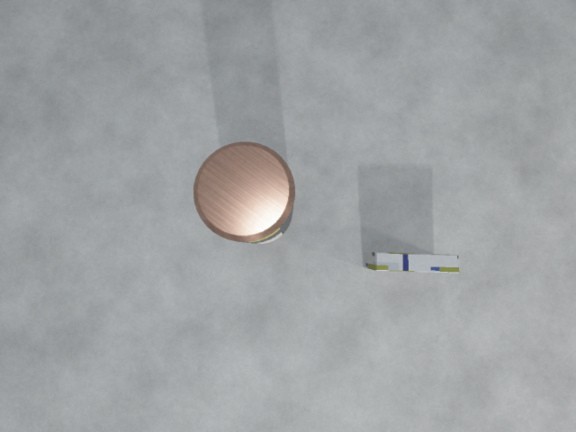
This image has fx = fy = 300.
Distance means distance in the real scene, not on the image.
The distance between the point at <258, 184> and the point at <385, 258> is 5 in.
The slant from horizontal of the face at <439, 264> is 0°.
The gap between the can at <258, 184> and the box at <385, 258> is 3 in.
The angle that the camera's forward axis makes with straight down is 6°.
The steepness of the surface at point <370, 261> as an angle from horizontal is 90°.
